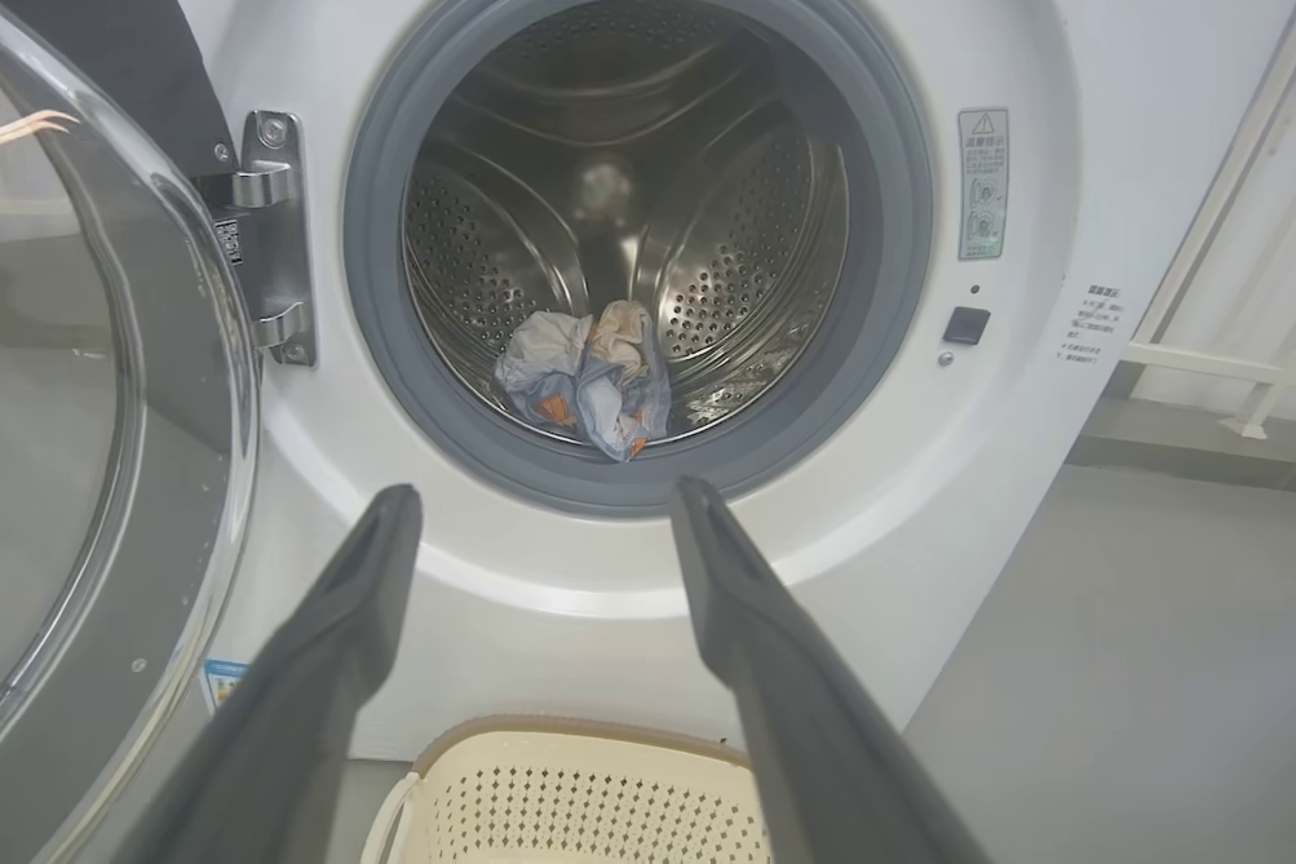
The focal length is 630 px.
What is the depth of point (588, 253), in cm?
66.3
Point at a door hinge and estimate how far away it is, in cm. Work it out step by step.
Position in the image: (273, 238)
Edges: (249, 113), (266, 349)
Size in pixels = sqrt((266 - 249)^2 + (349 - 113)^2) = 237 px
Real size ≈ 12.0 cm
Distance from the camera = focal length * real size / size in pixels = 630 * 12.0 / 237 = 31.9 cm
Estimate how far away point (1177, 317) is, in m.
1.239
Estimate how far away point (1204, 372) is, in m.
1.267
